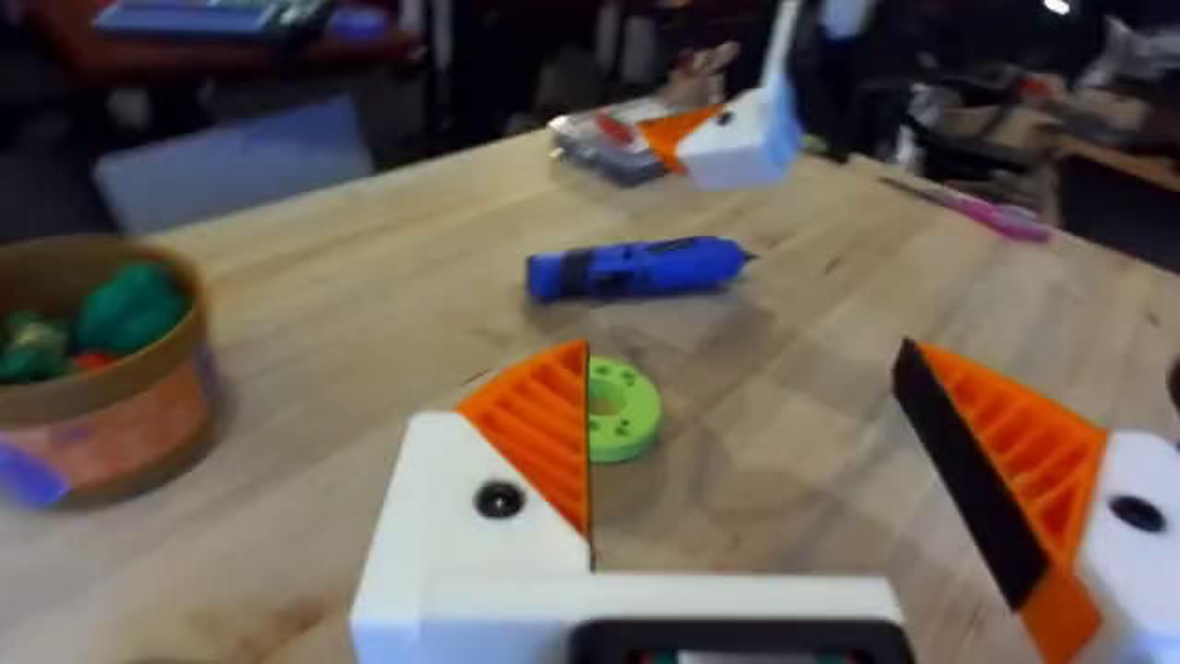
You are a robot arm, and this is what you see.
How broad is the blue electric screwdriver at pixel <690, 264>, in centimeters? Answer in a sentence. The width across the blue electric screwdriver at pixel <690, 264> works out to 4.5 cm.
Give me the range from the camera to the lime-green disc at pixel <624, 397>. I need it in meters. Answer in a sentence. The lime-green disc at pixel <624, 397> is at a depth of 0.465 m.
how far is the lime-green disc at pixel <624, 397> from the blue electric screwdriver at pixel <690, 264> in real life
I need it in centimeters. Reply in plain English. Straight-line distance, the blue electric screwdriver at pixel <690, 264> to the lime-green disc at pixel <624, 397>: 17.4 cm.
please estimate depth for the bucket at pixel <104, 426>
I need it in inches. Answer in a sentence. From the lens, the bucket at pixel <104, 426> is about 13.0 in away.
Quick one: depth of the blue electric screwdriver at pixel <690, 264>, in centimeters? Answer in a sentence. The distance from the camera to the blue electric screwdriver at pixel <690, 264> is 58.7 cm.
